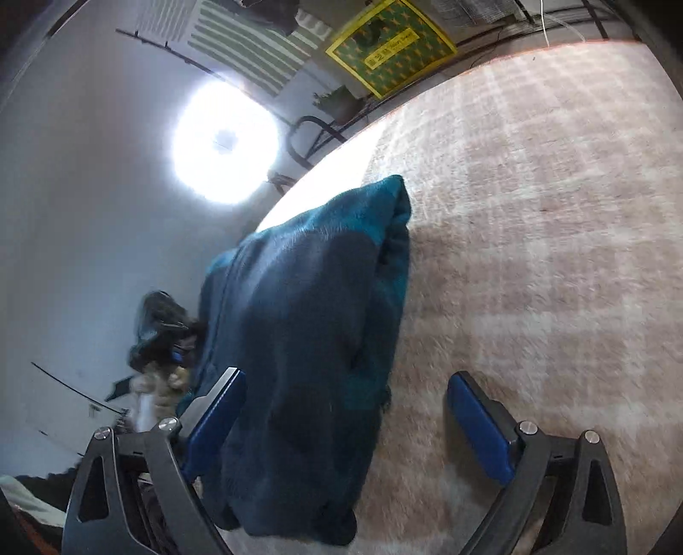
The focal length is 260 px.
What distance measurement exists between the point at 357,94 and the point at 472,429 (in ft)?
3.647

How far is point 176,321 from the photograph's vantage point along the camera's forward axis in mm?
335

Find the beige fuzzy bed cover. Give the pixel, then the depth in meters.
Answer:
(534, 256), 0.114 meters

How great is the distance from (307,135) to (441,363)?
1.221 m

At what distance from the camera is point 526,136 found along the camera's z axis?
0.465ft

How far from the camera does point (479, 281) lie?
137 millimetres

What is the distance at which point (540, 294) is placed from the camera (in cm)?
10.5

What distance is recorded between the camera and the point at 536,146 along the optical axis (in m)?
0.132

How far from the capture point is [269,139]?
64.1 centimetres

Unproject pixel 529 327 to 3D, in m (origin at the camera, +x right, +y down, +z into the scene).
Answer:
(0.090, 0.017, 0.103)

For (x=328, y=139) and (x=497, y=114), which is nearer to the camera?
(x=497, y=114)

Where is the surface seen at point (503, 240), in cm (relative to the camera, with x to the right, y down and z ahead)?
(9.5, -3.1, 13.4)

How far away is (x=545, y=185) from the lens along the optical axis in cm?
12.0

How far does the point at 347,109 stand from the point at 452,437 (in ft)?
3.470

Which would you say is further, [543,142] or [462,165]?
[462,165]

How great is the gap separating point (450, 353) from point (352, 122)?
984 millimetres

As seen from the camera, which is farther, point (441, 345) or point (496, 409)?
point (441, 345)

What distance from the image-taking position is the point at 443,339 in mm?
139
